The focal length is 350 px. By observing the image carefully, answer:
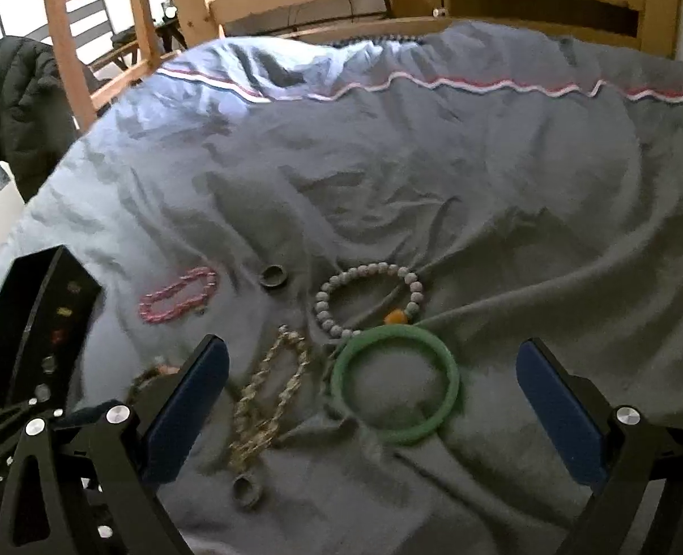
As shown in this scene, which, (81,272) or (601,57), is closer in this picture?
(81,272)

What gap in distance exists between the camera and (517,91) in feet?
1.08

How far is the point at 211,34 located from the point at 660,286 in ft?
3.08

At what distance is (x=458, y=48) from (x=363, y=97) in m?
0.16

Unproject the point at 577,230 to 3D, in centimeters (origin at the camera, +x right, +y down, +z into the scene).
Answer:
(16.8, -3.0, 20.7)

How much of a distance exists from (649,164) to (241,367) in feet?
1.24

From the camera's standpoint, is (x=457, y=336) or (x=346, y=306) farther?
(x=346, y=306)

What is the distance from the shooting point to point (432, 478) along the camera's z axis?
0.15 m

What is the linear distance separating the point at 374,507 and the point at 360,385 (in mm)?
78

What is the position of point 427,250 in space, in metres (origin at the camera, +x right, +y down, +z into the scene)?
(0.061, -0.019, 0.246)

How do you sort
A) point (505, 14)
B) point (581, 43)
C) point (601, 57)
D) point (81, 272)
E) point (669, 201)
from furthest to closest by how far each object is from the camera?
1. point (505, 14)
2. point (581, 43)
3. point (601, 57)
4. point (81, 272)
5. point (669, 201)

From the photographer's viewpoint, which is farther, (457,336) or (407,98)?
(407,98)

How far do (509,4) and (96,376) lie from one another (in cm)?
93.2

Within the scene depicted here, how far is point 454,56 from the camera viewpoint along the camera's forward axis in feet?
1.24

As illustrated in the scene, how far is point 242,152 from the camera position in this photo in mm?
373

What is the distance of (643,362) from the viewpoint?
148 mm

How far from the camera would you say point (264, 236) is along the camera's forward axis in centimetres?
28.4

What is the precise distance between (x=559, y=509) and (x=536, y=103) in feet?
1.24

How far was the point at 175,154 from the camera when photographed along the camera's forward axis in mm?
411

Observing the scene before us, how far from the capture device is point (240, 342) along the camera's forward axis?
23.4 centimetres

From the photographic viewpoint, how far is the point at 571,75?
12.51 inches

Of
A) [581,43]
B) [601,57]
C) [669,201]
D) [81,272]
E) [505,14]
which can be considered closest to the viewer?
[669,201]

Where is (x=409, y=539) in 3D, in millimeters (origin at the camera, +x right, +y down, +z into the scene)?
(26, 118, 121)
